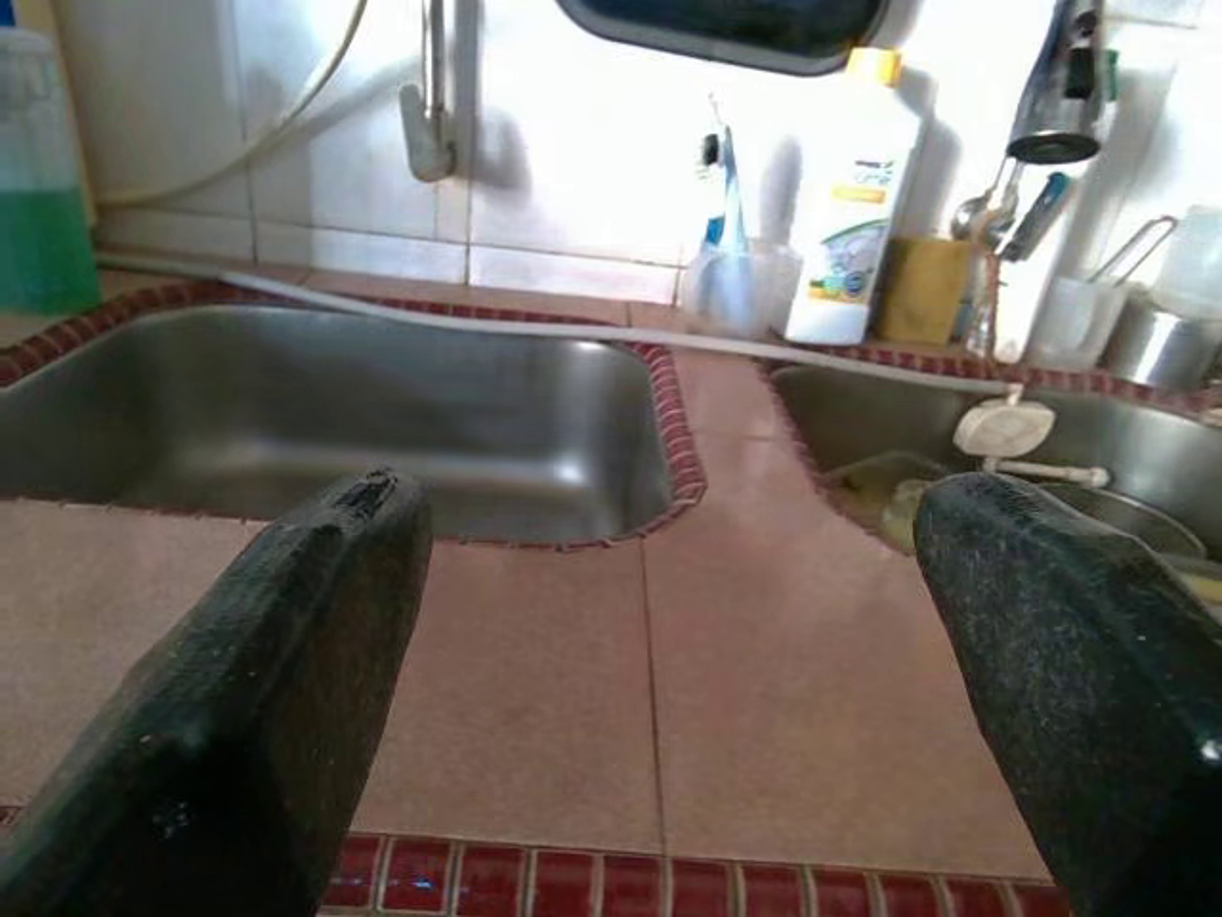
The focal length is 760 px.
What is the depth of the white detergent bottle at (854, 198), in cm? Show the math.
Physical size ≈ 7.7 cm
Endpoints: (802, 184), (896, 211)
Apparent size = √((896 − 802)² + (211 − 184)²) = 98 px
Distance = focal length × physical size / apparent size = 760 × 7.7 / 98 = 59.7 cm
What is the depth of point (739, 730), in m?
0.26
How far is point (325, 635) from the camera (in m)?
0.07
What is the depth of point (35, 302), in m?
0.51
